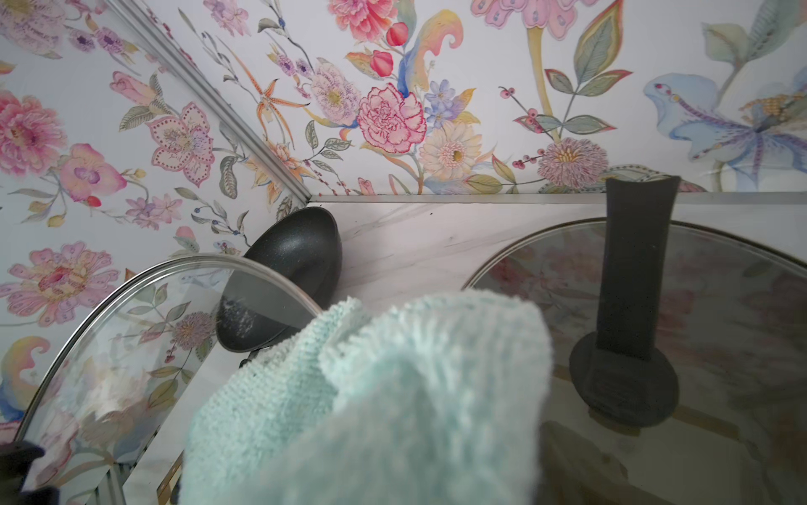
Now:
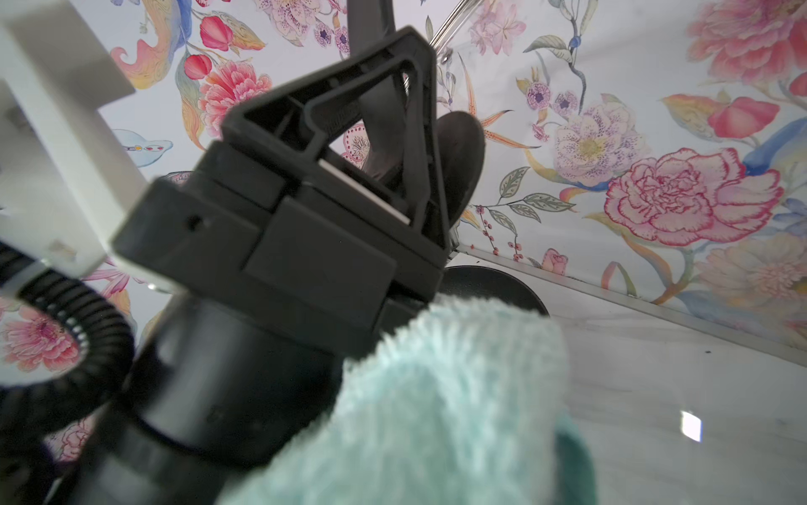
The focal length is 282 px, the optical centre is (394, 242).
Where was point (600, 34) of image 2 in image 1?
[291, 15]
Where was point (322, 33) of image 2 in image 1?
[79, 39]
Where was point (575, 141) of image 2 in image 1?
[324, 95]
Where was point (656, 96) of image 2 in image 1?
[341, 55]
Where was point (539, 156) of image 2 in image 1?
[313, 110]
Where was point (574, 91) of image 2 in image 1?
[302, 58]
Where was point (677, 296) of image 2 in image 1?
[424, 185]
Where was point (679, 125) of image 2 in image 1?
[362, 72]
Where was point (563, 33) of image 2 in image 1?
[271, 16]
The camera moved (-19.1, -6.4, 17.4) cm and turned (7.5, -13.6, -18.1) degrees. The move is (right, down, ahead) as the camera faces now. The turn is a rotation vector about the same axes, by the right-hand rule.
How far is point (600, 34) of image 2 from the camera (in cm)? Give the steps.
Same point in image 1: (291, 15)
Lens distortion: small, but non-square pixels can throw off triangulation
Depth: about 32.8 cm
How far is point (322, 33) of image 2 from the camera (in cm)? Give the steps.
Same point in image 1: (79, 39)
Lens distortion: small, but non-square pixels can throw off triangulation
Depth: about 52.1 cm
